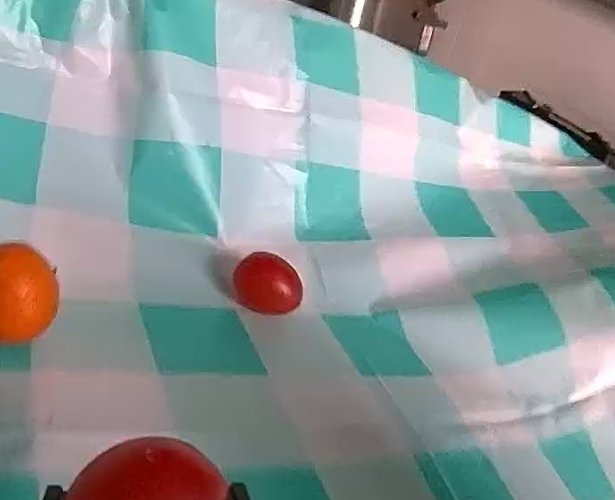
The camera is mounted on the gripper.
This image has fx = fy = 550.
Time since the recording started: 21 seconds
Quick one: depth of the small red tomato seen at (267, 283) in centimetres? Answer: 29.9
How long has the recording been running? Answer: 21 seconds
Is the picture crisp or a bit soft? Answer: The picture is a bit soft and grainy.
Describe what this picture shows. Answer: A few round fruits or vegetables rest on a shiny, wrinkled checkered cloth, with one of them at the bottom edge between dark gripper tips.
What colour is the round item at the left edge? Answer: The round item at the left edge is orange.
